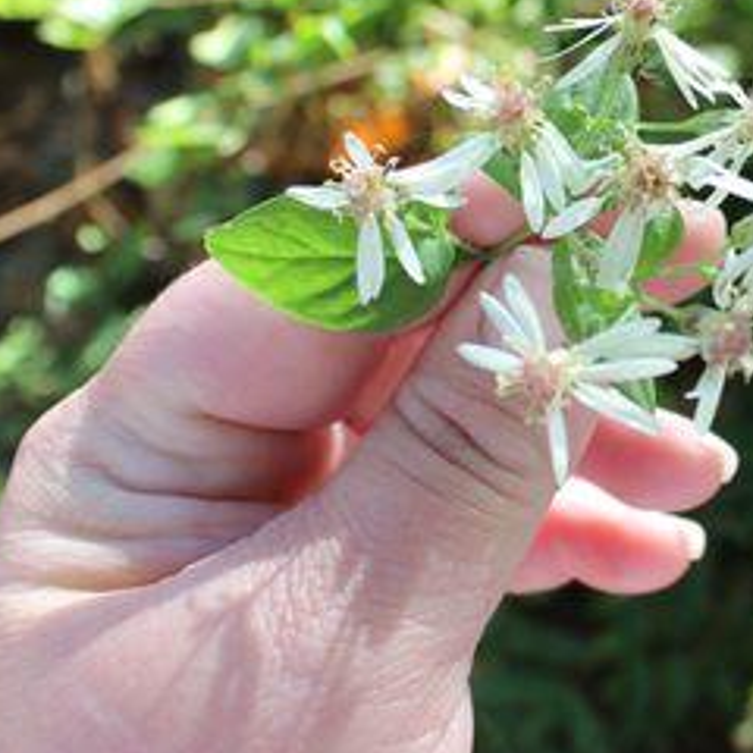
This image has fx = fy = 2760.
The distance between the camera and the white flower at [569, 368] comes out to three hundred thirty-three millimetres.
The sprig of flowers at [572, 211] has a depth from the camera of three hundred thirty millimetres.
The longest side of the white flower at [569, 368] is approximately twenty-seven millimetres.
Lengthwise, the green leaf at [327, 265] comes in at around twenty-nine millimetres.
